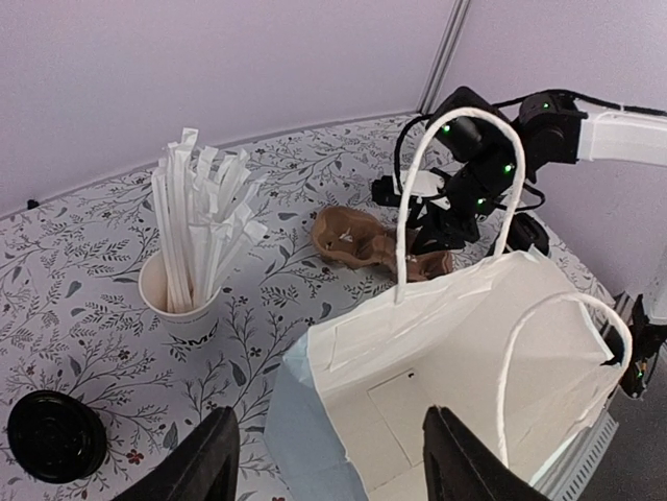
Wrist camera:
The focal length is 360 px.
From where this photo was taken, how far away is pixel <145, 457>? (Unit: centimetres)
30.3 cm

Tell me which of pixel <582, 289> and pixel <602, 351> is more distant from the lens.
Pixel <582, 289>

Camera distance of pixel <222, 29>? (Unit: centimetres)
50.3 cm

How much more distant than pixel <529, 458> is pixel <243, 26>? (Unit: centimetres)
36.5 cm

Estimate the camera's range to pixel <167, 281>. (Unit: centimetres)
35.3 cm

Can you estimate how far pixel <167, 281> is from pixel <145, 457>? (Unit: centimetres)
20.0 cm

